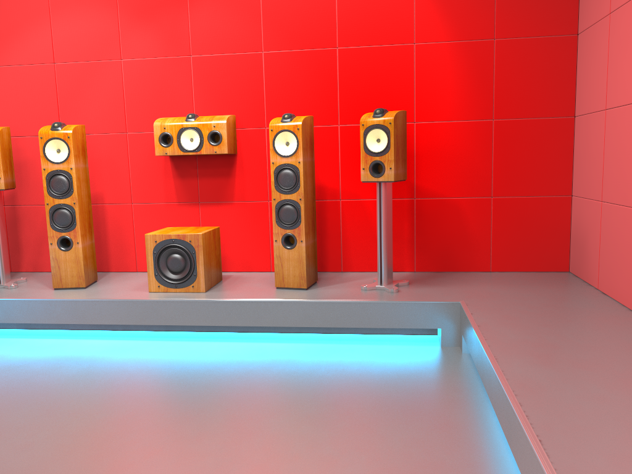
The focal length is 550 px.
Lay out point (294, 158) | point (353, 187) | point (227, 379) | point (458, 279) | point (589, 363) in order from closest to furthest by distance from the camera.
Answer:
point (589, 363)
point (227, 379)
point (294, 158)
point (458, 279)
point (353, 187)

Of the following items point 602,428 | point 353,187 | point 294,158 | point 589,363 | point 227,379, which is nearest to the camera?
point 602,428

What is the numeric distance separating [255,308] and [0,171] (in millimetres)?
1886

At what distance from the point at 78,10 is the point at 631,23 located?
340cm

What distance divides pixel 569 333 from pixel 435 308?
74cm

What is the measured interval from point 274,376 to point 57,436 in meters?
0.96

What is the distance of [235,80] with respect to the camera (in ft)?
12.2

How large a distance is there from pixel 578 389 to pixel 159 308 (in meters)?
2.23

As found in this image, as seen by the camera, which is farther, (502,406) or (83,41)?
(83,41)

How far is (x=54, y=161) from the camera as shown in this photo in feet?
11.1

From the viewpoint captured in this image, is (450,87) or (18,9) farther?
(18,9)

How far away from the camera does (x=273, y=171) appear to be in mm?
3242

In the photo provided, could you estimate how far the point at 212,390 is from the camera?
2.48 metres

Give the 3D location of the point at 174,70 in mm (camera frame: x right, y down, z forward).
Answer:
(-972, -1141, 3755)

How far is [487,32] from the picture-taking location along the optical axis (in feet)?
11.4

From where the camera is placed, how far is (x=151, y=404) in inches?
92.6

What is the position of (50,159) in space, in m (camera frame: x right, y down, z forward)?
(-1.64, -0.48, 3.37)

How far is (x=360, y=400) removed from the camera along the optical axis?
233cm

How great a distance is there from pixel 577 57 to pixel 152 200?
2.96 m

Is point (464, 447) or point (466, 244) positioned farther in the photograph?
point (466, 244)

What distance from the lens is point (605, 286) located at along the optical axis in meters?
3.00

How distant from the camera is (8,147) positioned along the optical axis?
11.8 feet

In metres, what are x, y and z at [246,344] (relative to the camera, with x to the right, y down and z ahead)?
(-0.39, 0.61, 3.11)
